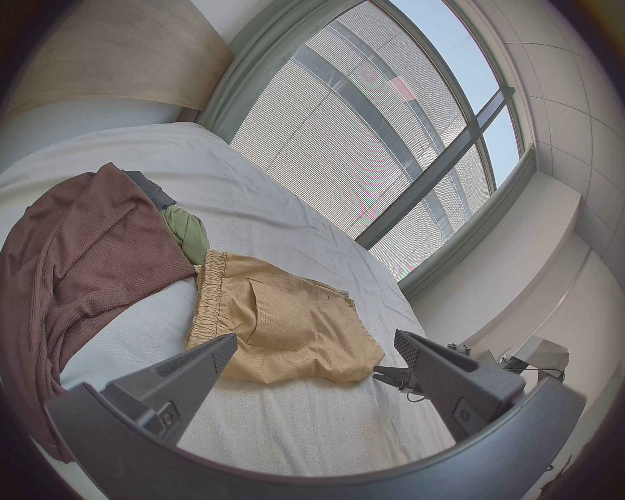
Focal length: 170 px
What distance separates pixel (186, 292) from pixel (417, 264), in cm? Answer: 204.0 cm
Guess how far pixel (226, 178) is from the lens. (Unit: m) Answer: 0.548 m
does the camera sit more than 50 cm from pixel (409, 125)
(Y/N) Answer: Y
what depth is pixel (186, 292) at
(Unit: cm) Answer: 19.2 cm
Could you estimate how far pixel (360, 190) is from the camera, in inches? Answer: 50.7 in
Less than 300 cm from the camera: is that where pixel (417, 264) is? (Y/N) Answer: Y
